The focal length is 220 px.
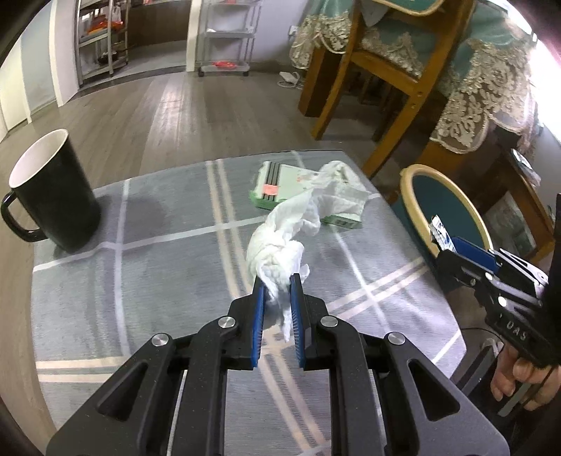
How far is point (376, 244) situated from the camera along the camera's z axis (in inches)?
9.89

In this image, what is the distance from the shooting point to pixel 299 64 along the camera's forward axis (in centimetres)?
76.4

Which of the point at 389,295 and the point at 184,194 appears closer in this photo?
the point at 389,295

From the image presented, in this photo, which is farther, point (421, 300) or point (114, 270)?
point (421, 300)

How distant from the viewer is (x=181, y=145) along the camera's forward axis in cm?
64.2

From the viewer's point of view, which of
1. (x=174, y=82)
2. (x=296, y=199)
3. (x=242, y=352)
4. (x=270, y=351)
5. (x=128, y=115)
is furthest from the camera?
(x=174, y=82)

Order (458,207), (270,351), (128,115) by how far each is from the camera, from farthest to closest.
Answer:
(128,115)
(458,207)
(270,351)

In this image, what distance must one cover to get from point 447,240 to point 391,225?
135 mm

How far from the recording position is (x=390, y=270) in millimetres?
233

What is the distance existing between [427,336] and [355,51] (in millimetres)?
788

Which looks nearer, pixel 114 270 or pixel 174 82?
pixel 114 270

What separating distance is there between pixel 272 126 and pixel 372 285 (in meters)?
0.769

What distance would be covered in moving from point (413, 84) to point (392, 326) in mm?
544

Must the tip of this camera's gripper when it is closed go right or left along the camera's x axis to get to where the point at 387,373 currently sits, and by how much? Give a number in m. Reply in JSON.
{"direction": "right", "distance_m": 0.038}

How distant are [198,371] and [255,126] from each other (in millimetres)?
862

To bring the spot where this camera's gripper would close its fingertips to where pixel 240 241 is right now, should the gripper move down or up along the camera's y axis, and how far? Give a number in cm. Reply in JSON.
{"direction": "up", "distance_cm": 2.2}

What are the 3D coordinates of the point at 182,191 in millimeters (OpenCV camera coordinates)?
(-114, -46, 238)

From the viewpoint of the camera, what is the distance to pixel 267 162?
272 millimetres

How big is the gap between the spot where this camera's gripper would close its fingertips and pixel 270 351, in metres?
0.078

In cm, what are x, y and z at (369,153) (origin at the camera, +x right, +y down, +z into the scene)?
(40.7, -34.1, 85.6)

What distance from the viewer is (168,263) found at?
18.9 centimetres

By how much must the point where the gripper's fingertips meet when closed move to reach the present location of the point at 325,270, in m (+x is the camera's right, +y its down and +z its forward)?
(0.050, 0.008, 0.089)

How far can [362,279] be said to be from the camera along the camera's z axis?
0.725 ft

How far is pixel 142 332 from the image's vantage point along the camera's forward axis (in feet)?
0.478

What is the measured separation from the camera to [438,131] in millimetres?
365

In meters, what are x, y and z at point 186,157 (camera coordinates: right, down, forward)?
(-0.288, -0.228, 0.609)

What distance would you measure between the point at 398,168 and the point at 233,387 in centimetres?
99.8
